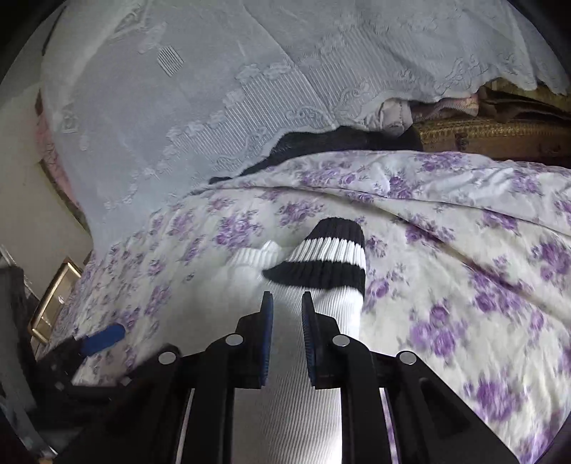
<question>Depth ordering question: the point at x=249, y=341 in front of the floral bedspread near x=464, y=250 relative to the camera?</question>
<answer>yes</answer>
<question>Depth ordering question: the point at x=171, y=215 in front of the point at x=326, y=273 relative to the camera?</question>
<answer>no</answer>
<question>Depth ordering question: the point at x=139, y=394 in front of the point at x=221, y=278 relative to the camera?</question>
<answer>yes</answer>
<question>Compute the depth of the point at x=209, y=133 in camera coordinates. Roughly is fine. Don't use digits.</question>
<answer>forty-three centimetres</answer>
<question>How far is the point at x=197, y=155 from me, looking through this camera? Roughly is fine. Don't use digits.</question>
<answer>forty-eight centimetres</answer>
